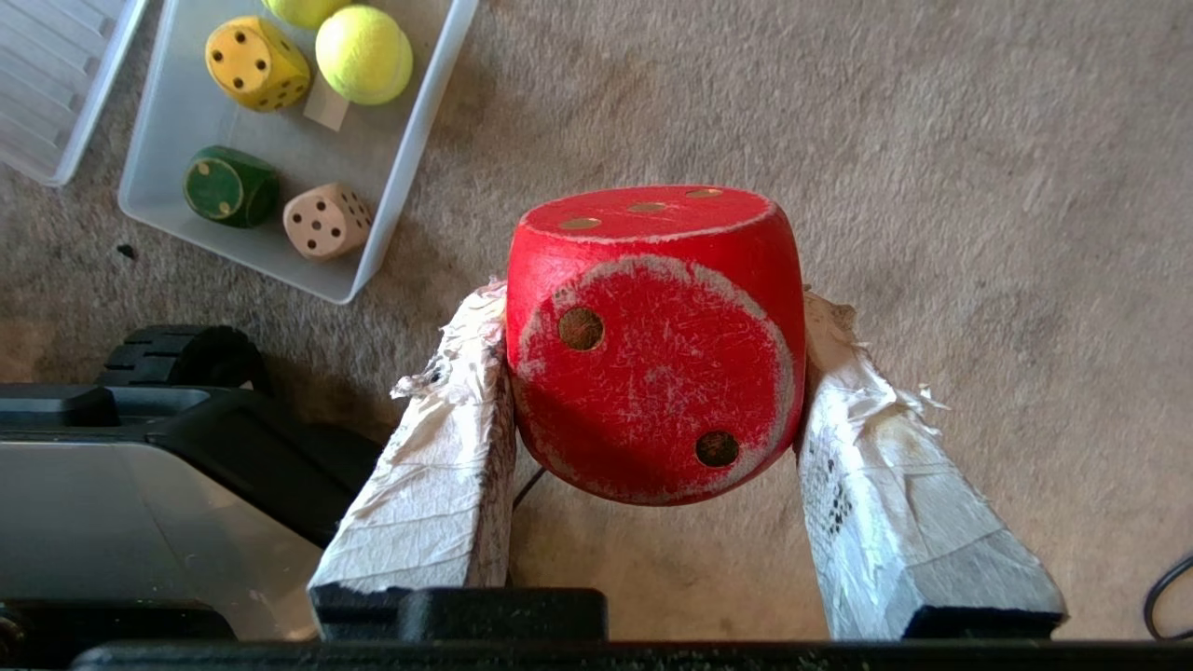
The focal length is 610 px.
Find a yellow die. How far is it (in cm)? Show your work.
Location: (258, 68)
Endpoints: (227, 92), (286, 37)
Span in pixels = sqrt((286 - 227)^2 + (92 - 37)^2) = 81 px
Physical span ≈ 6.0 cm
Depth = focal length * physical span / span in pixels = 610 * 6.0 / 81 = 45.2 cm
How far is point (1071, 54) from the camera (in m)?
0.48
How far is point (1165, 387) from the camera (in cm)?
56.8
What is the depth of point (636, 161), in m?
0.50
